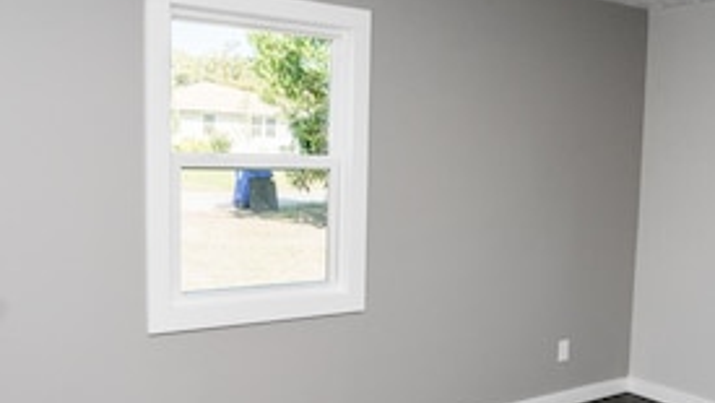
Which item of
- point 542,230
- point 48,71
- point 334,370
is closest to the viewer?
point 48,71

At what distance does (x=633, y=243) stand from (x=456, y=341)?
153 cm

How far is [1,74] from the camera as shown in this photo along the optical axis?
2.91 metres

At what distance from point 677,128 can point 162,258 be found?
3.23 m

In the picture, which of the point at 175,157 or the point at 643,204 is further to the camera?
the point at 643,204

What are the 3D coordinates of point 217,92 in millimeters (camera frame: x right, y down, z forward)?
(-611, -476, 3481)

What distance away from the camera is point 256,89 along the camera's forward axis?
3.60 metres

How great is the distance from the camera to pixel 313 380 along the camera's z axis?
12.1 feet

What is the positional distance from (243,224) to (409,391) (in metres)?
1.26

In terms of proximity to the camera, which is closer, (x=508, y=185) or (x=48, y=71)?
(x=48, y=71)

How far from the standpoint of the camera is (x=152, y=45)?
3165 mm

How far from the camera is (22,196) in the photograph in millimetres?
2961

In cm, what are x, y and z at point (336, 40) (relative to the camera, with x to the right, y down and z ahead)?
(-9, -76, 375)

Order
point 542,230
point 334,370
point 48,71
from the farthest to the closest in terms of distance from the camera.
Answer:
point 542,230, point 334,370, point 48,71

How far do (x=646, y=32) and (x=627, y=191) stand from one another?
1.00 meters

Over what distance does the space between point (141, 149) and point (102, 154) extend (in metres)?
0.15

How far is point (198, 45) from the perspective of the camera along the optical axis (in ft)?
11.2

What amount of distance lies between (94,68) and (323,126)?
1120 mm

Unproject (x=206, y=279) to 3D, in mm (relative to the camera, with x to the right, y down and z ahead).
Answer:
(-668, 354, 3500)

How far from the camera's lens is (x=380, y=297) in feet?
12.7

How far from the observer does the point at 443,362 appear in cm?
412

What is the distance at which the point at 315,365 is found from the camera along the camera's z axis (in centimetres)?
370

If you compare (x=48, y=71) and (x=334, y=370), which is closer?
(x=48, y=71)
